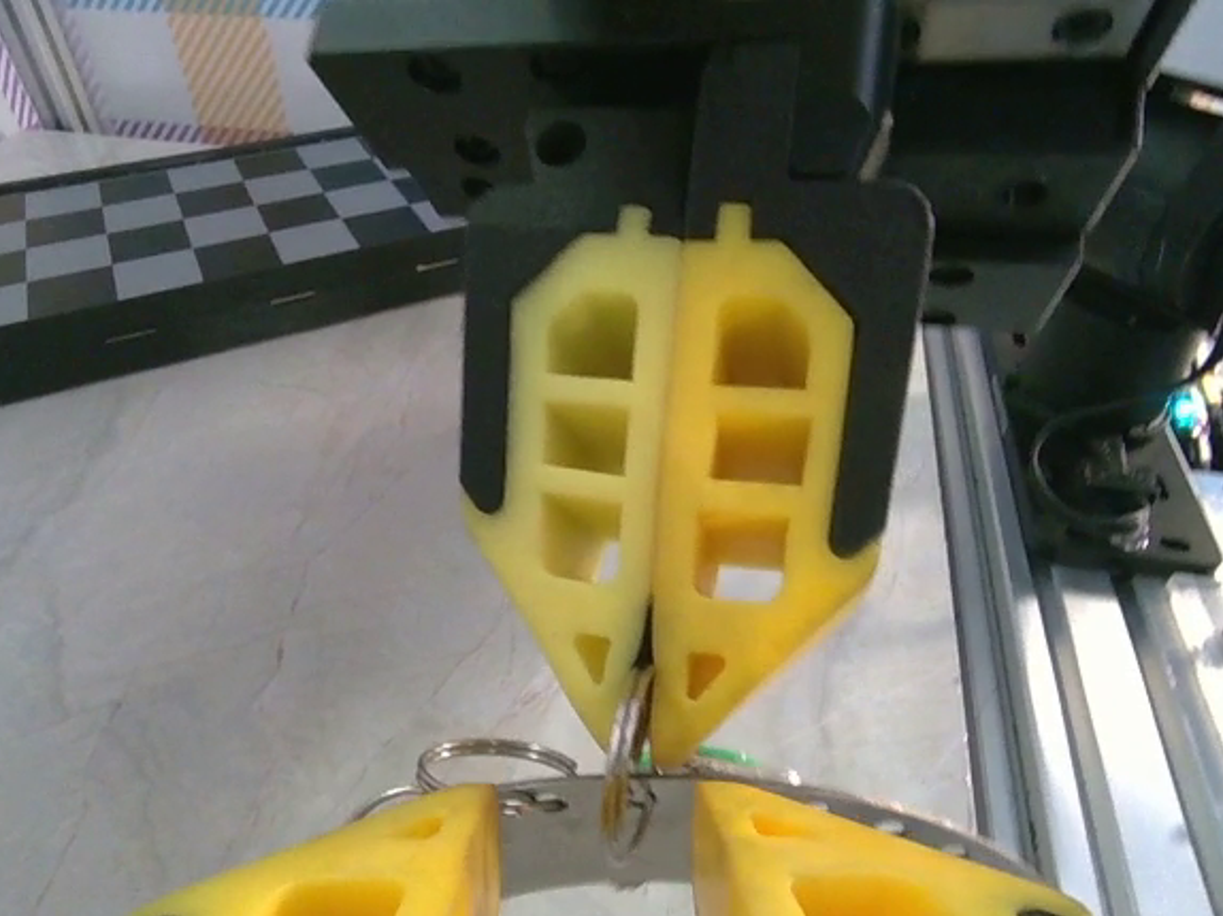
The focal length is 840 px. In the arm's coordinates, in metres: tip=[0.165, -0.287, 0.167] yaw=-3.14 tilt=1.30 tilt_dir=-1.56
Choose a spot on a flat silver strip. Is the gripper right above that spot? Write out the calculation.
Flat silver strip: pixel (559, 842)
Going straight down, the gripper lands at: (597, 870)
Error right in the image ≈ -0.005 m
Error up in the image ≈ 0.005 m
Image right, in the arm's axes = (cos(yaw), sin(yaw)) = (cos(-3.14), sin(-3.14)) = (-1.000, -0.002)
Image up, in the arm's axes = (-sin(yaw), cos(yaw)) = (0.002, -1.000)
Move = error right * image right + error up * image up = -0.005 * (-1.000, -0.002) + 0.005 * (0.002, -1.000) = (0.005, -0.005) m
Target = tip + move = (0.165, -0.287) + (0.005, -0.005) = (0.170, -0.292) m
Distance to move = sqrt(0.005^2 + (-0.005)^2) = 0.007 m
Lined up (within 0.02 m)? 0.007 < 0.02, so yes
